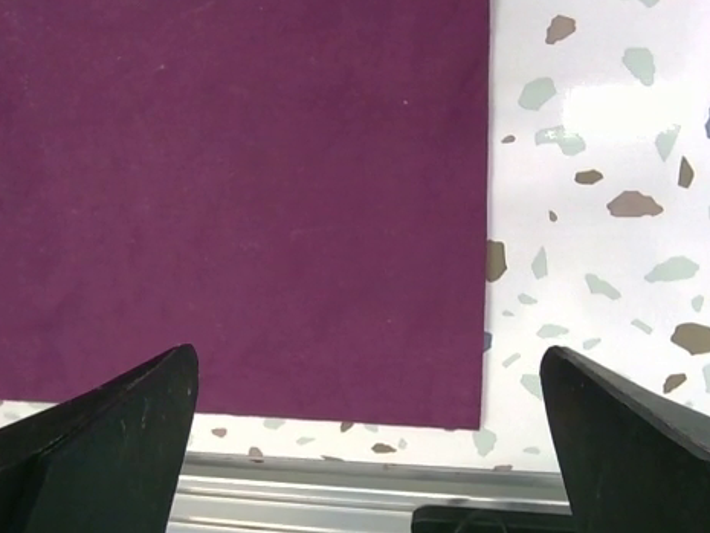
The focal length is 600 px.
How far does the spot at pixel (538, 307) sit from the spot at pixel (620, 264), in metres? 0.04 metres
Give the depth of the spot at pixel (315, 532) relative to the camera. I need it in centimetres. 38 centimetres
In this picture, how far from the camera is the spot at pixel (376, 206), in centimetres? 26 centimetres
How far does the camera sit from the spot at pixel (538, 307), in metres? 0.27 metres
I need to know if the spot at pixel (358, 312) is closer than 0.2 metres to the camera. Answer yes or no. no
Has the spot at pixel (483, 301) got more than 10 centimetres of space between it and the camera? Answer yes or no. yes
